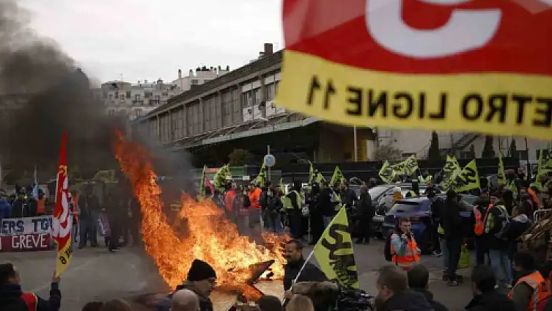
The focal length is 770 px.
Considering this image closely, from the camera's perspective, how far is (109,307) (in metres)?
4.89

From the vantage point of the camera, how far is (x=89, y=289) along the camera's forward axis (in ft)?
50.3

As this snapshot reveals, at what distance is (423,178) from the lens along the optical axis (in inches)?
1224

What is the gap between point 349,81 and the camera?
3.11 meters

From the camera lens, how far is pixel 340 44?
3170 millimetres

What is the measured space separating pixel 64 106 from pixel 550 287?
19.4m

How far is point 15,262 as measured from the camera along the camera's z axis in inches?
783

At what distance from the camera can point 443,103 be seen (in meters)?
3.02

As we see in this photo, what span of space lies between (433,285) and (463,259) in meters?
1.93

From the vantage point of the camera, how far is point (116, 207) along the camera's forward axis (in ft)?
73.0

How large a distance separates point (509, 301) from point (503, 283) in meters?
8.04

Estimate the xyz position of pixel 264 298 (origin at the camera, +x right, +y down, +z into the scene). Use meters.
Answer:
(-0.08, 1.00, 5.41)

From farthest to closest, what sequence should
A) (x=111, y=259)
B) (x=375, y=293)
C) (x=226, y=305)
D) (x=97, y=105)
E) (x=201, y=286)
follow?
(x=97, y=105)
(x=111, y=259)
(x=375, y=293)
(x=226, y=305)
(x=201, y=286)

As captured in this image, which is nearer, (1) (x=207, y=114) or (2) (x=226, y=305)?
(2) (x=226, y=305)

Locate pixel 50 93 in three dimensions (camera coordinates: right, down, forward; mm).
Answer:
(-6804, -1866, 22926)

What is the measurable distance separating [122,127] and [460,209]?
12.4 meters

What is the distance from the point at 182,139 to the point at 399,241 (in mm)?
65027

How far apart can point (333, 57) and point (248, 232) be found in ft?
53.4

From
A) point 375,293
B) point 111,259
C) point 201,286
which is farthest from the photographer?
point 111,259

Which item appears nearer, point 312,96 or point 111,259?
point 312,96

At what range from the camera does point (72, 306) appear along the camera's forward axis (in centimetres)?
1358

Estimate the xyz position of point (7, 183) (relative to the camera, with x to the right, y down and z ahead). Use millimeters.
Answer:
(-14587, 1541, 41344)

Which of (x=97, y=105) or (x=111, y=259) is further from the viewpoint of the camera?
(x=97, y=105)
